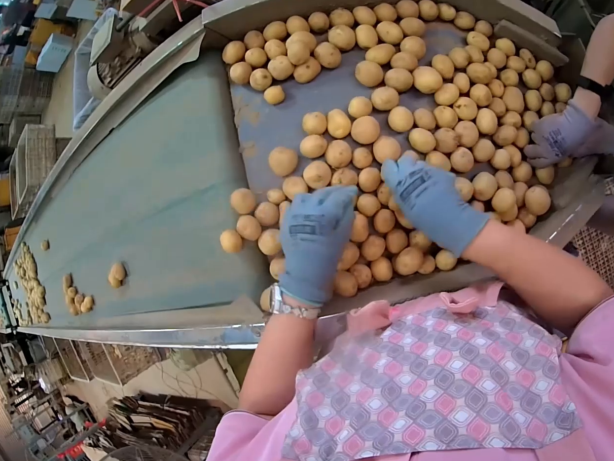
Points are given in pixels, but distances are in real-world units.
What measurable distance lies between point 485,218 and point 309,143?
286 mm

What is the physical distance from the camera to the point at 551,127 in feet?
1.193

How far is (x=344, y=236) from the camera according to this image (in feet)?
1.350

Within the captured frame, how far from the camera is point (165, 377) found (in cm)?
220.3

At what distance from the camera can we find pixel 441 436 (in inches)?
6.17

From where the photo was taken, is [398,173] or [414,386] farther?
[398,173]

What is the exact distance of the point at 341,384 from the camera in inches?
9.73

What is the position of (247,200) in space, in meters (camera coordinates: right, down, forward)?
(-0.098, -0.050, 0.490)

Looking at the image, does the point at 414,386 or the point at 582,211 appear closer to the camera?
the point at 414,386

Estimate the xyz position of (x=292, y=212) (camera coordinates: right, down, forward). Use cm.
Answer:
(-1.9, -2.3, 39.6)

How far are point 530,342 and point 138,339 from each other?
2.468 feet

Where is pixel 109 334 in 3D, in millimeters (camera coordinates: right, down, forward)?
(-565, 266, 680)

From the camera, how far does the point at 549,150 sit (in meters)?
0.383

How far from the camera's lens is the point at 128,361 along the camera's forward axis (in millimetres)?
1185

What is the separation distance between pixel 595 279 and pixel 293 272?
0.384 metres

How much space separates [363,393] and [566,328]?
0.285 meters

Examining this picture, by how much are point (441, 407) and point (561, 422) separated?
0.095m

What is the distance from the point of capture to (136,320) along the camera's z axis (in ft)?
2.189

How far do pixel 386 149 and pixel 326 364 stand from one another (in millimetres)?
331

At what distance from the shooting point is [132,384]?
2.479 meters
